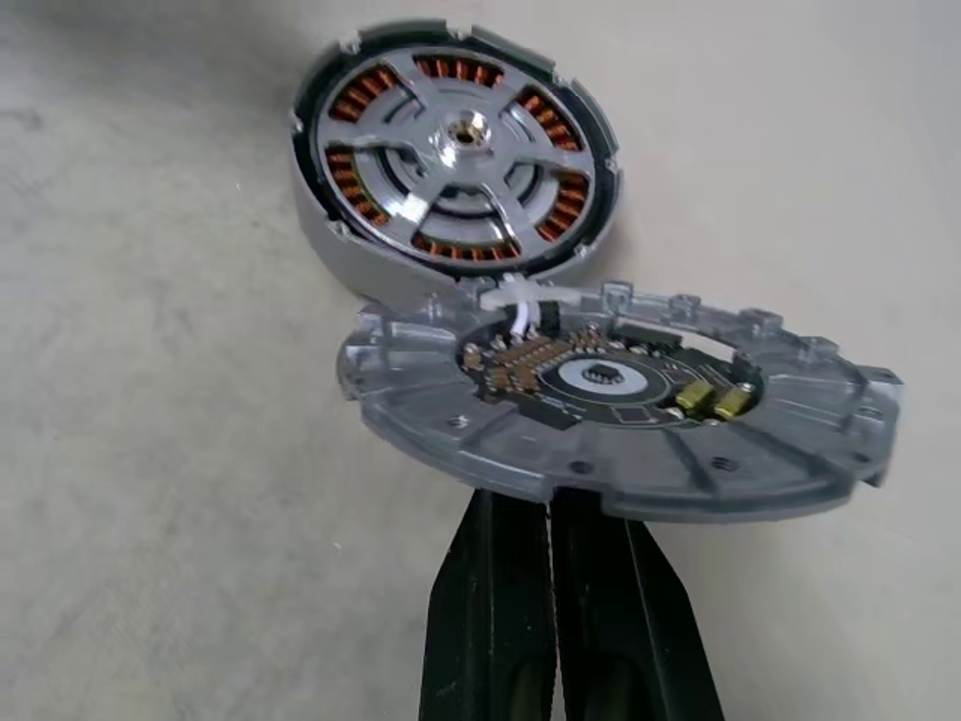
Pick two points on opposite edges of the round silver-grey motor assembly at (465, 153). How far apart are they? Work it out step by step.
True size: about 9.3 cm
Opposite edges: (294, 176), (613, 135)
Size in pixels = sqrt((613 - 294)^2 + (176 - 135)^2) = 322 px
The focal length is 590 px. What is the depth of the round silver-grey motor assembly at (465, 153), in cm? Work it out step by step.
Depth = focal length * true size / size in pixels = 590 * 9.3 / 322 = 17.0 cm
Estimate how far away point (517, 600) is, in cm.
6.4
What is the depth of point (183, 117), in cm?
17.0
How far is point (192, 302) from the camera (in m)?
0.150
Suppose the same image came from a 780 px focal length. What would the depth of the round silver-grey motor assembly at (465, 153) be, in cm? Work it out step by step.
Depth = focal length * true size / size in pixels = 780 * 9.3 / 322 = 22.5 cm
